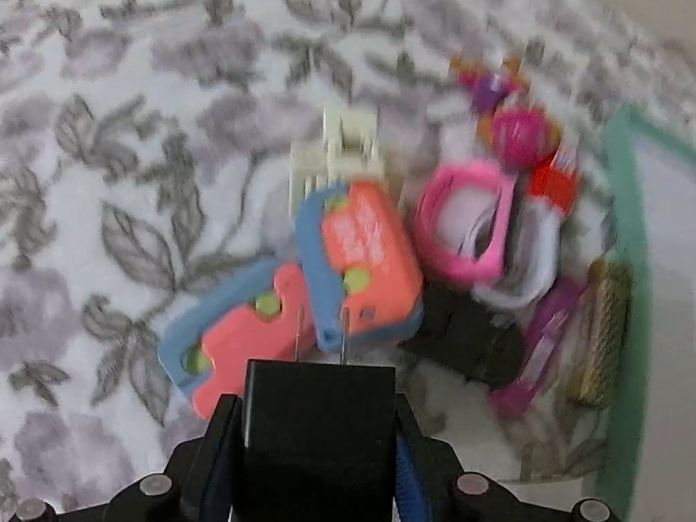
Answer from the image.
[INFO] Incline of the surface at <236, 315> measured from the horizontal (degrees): 5
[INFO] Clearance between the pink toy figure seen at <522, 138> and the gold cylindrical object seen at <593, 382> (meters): 0.06
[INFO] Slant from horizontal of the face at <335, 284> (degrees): 24
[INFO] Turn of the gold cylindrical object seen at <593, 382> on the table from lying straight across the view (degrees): 74
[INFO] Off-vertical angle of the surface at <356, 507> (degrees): 85
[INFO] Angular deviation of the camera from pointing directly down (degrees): 19
